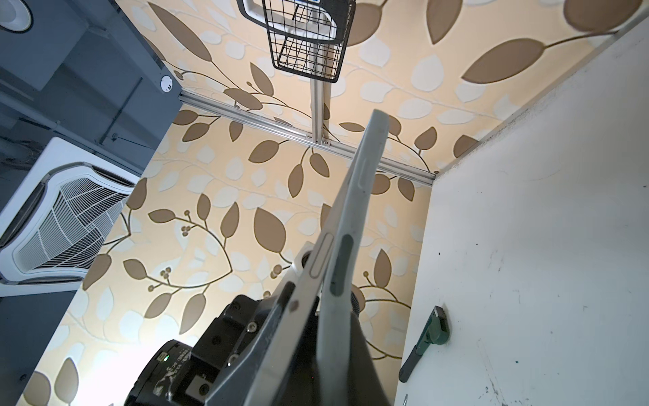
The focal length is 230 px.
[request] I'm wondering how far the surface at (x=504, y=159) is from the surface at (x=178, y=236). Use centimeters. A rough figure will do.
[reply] 89 cm
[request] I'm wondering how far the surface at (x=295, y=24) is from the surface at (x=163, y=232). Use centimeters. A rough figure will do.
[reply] 73 cm
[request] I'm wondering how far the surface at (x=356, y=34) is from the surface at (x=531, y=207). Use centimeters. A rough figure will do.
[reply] 41 cm
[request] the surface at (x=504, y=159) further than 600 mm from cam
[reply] no
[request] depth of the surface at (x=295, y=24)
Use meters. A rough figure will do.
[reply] 0.27 m
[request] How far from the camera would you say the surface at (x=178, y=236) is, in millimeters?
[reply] 720 mm
